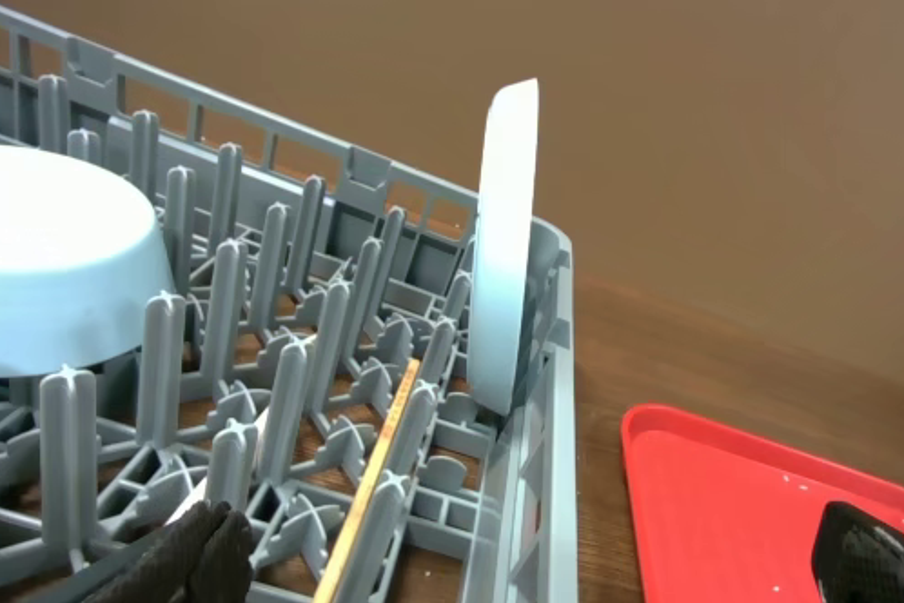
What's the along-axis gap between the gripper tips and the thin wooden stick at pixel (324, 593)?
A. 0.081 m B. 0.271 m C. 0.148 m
A
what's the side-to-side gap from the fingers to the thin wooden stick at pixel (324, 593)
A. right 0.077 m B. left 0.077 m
B
